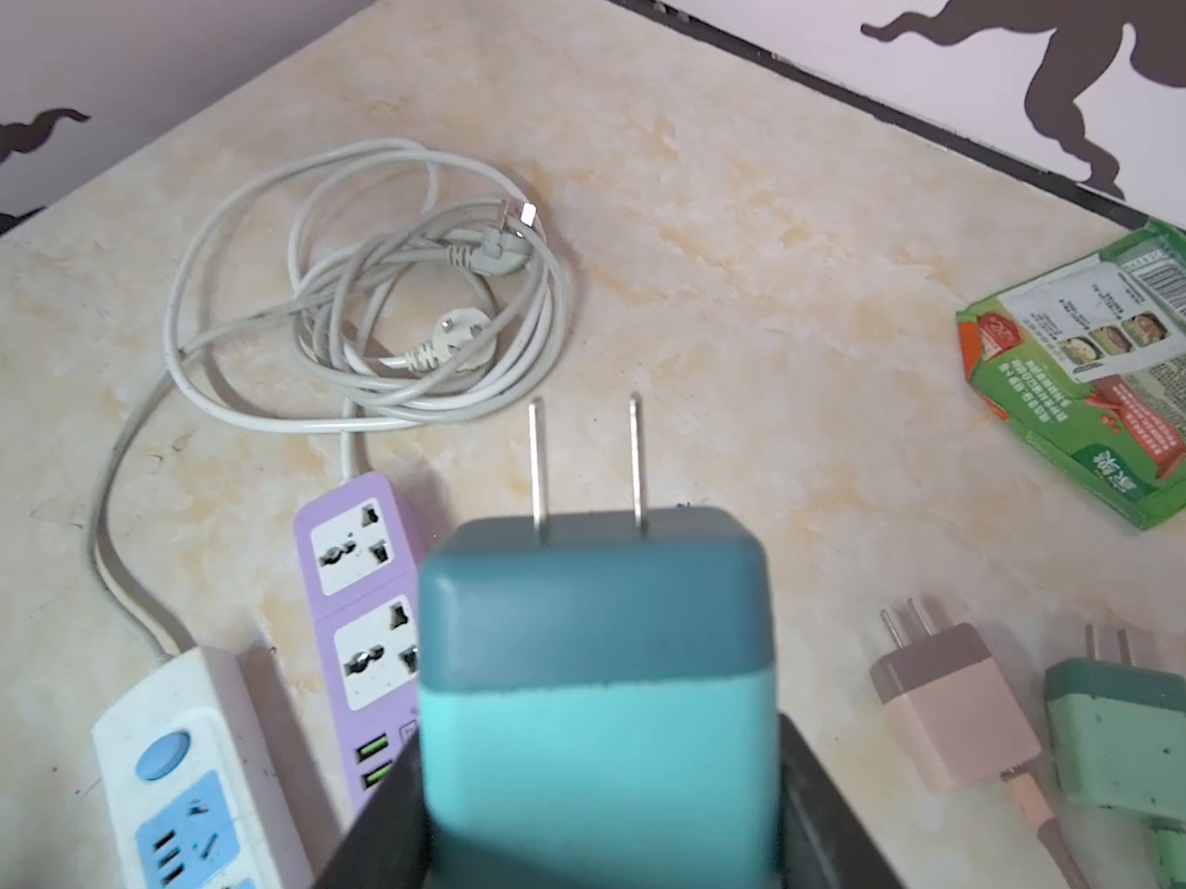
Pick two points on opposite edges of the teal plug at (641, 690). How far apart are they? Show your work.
Real size: about 3.9 cm
Edge pixels: (419, 701), (774, 684)
Size in pixels = sqrt((774 - 419)^2 + (701 - 684)^2) = 355 px
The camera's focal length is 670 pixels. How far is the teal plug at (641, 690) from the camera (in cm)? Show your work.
Distance = focal length * real size / size in pixels = 670 * 3.9 / 355 = 7.4 cm
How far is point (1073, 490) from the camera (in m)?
0.31
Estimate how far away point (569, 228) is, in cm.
44.0
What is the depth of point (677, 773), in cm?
7.2
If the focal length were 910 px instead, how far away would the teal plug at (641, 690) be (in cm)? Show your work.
Distance = focal length * real size / size in pixels = 910 * 3.9 / 355 = 10.0 cm
